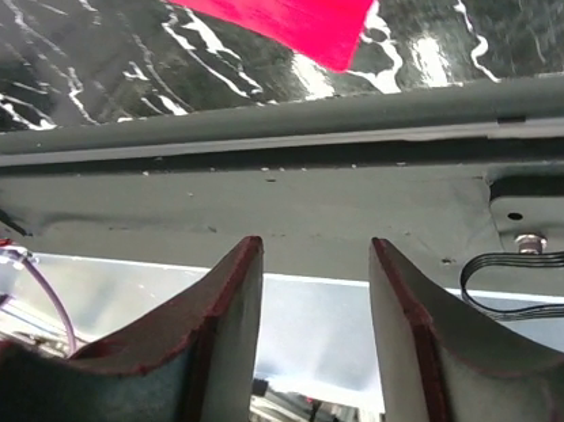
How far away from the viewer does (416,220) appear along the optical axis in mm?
262

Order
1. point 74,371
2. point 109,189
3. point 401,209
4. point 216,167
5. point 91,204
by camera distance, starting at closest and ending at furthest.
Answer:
point 74,371
point 401,209
point 216,167
point 109,189
point 91,204

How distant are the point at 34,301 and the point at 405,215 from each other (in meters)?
0.715

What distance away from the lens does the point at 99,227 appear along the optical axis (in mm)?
421

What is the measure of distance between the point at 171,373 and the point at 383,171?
0.188 meters

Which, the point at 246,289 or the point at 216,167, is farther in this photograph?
the point at 216,167

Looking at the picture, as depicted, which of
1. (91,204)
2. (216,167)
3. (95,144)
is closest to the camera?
(216,167)

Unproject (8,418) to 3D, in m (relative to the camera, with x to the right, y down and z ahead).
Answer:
(-0.018, 0.014, 0.038)

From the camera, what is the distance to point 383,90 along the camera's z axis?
193 mm

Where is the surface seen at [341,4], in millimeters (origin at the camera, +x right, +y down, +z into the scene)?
(19, -64, 161)

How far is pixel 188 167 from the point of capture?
300 millimetres

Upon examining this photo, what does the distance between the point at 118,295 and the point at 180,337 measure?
1.818ft

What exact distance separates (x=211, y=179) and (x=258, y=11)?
0.136 meters

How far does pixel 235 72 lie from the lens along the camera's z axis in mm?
212

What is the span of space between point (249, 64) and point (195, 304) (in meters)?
0.129

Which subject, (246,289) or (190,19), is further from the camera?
(190,19)

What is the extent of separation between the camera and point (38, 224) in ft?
1.528

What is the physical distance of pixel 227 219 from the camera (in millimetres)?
333

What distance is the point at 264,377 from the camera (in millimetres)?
774

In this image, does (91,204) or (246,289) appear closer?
(246,289)

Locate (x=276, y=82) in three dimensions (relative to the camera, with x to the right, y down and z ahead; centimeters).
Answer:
(-0.2, -5.1, 20.9)

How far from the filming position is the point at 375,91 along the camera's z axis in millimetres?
195

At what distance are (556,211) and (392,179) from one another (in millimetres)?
71
